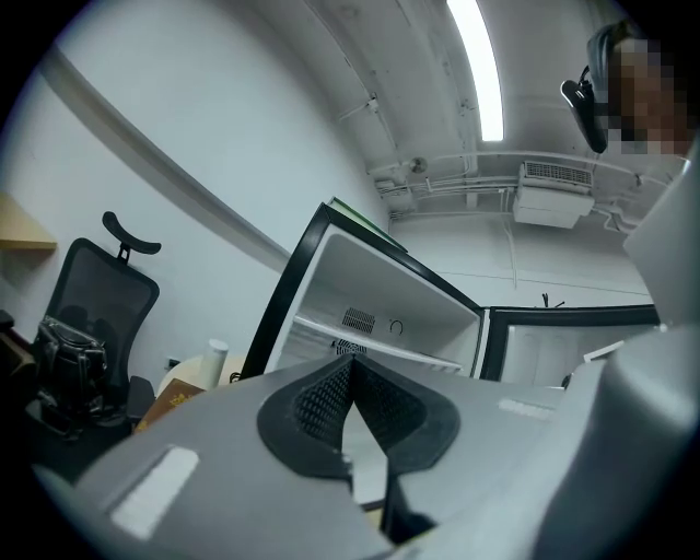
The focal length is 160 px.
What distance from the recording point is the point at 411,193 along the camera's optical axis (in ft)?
6.755

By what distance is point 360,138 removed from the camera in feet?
5.120

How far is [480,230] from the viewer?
5.861 ft

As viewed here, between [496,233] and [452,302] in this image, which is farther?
[496,233]

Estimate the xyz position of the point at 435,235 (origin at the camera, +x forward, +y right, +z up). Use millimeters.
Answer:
(2137, 1179, 567)

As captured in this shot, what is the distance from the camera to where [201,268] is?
0.767 m

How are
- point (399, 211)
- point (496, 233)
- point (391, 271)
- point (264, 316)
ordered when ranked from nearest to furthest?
point (264, 316) → point (391, 271) → point (496, 233) → point (399, 211)

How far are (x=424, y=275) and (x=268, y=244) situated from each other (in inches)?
44.63

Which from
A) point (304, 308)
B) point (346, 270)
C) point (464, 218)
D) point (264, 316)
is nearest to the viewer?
point (264, 316)

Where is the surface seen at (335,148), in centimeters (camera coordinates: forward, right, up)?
(143.1, -17.1, 130.8)

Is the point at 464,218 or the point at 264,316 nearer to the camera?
the point at 264,316

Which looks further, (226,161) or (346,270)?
(226,161)

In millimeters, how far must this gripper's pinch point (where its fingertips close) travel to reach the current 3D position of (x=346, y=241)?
140

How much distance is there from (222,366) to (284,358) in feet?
0.718

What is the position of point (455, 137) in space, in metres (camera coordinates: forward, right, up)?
(1.244, 1.084, 1.456)

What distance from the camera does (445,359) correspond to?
12.83 inches

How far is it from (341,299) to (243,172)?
3.504 ft

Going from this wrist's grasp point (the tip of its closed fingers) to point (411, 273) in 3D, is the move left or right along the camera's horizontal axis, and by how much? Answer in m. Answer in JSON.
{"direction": "right", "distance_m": 0.081}

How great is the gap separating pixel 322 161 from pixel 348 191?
1.451ft

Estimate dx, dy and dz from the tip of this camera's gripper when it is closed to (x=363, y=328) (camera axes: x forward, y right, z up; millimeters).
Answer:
(301, 22, -83)

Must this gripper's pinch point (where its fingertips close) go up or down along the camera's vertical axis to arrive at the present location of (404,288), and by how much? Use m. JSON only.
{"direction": "up", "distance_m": 0.032}

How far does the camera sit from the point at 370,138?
1526 mm

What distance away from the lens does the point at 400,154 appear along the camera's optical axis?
65.10 inches

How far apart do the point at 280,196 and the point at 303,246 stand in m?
1.149

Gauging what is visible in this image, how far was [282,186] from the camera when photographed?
1075 mm

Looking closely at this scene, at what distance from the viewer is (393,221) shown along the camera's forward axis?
2.639 m

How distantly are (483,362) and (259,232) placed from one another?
124.3cm
